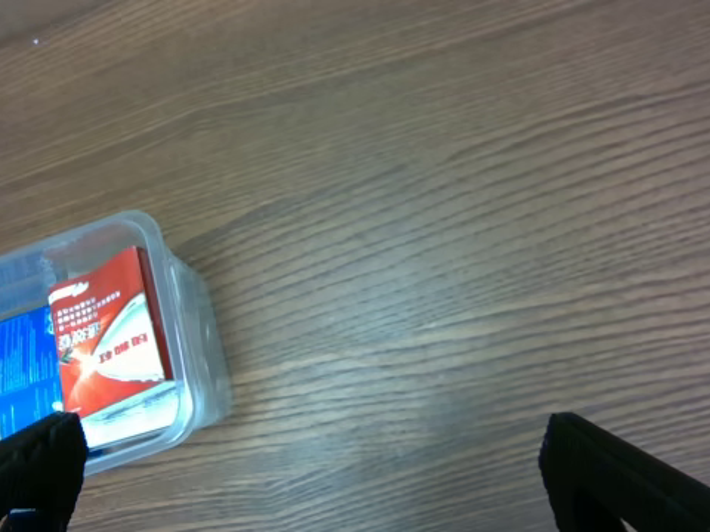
[request] Looking at this photo, what's the depth of the surface at <462, 30>?
A. 59 centimetres B. 26 centimetres C. 39 centimetres D. 88 centimetres
[reply] C
[request] Looking at this photo, what's the depth of the surface at <684, 192>?
A. 9 centimetres B. 4 centimetres C. 17 centimetres D. 34 centimetres
[reply] D
[request] Looking at this photo, what's the depth of the surface at <348, 413>?
A. 66 centimetres B. 16 centimetres C. 32 centimetres
[reply] C
[request] Looking at this photo, what's the depth of the surface at <595, 402>?
A. 53 centimetres B. 31 centimetres
[reply] B
[request] Looking at this photo, what's the depth of the surface at <133, 53>?
A. 23 centimetres B. 78 centimetres C. 145 centimetres D. 42 centimetres
[reply] D
[request] Looking at this photo, what's the depth of the surface at <88, 70>?
A. 42 centimetres B. 85 centimetres
[reply] A
[request] please estimate depth for the surface at <336, 476>
A. 31 centimetres B. 67 centimetres C. 46 centimetres D. 99 centimetres
[reply] A
